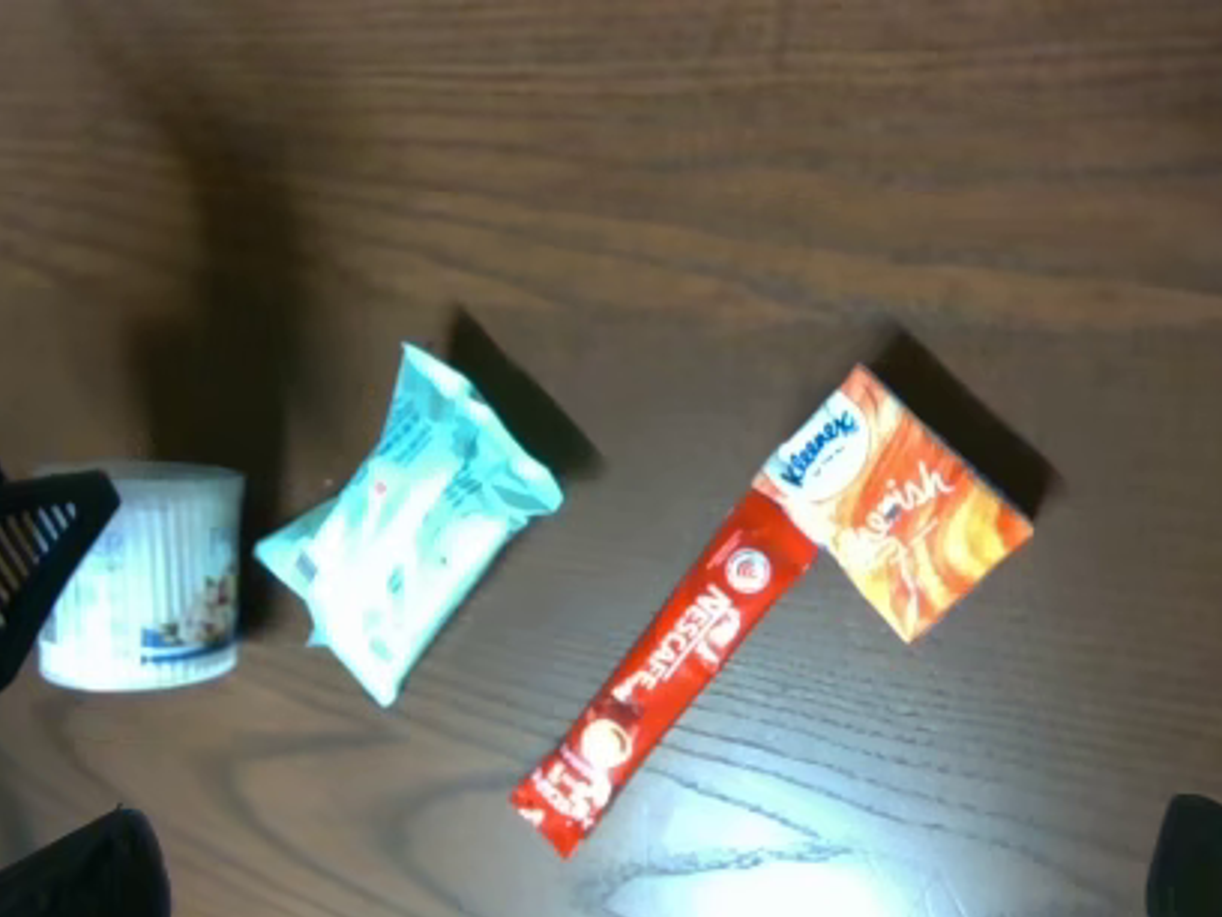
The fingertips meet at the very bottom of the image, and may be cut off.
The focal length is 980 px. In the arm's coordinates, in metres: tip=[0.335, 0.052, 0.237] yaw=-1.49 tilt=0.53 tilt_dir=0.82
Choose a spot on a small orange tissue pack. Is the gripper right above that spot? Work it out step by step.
Small orange tissue pack: at (879, 492)
Spot straight below the gripper: (905, 621)
Error right in the image: about -0.009 m
Error up in the image: about 0.040 m
Image right, in the arm's axes = (cos(yaw), sin(yaw)) = (cos(-1.49), sin(-1.49)) = (0.081, -0.997)
Image up, in the arm's axes = (-sin(yaw), cos(yaw)) = (0.997, 0.081)
Move = error right * image right + error up * image up = -0.009 * (0.081, -0.997) + 0.040 * (0.997, 0.081) = (0.039, 0.012) m
Target = tip + move = (0.335, 0.052) + (0.039, 0.012) = (0.374, 0.064) m
Distance to move = sqrt(0.039^2 + 0.012^2) = 0.041 m
Lined up (within 0.02 m)? 0.041 >= 0.02, so no
